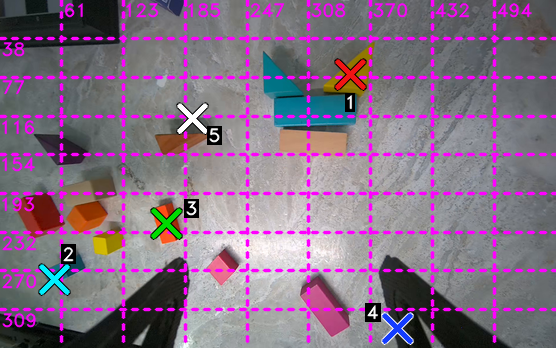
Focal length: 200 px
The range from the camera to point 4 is 8 centimetres.
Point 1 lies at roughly 20 centimetres from the camera.
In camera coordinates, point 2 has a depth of 32 centimetres.
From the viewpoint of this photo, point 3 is 28 centimetres away.
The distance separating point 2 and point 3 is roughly 22 centimetres.
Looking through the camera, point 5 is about 26 centimetres away.
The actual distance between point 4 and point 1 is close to 20 centimetres.
